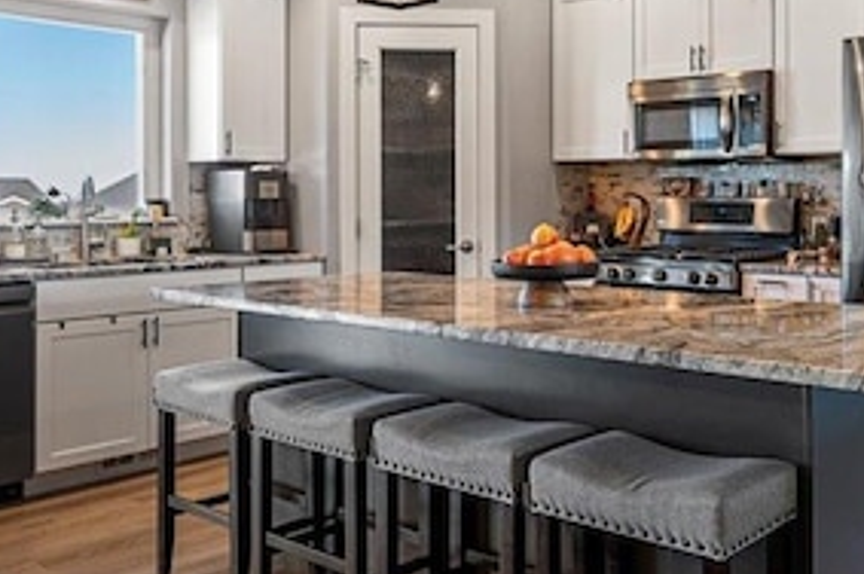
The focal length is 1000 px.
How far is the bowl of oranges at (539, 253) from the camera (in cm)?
276.2
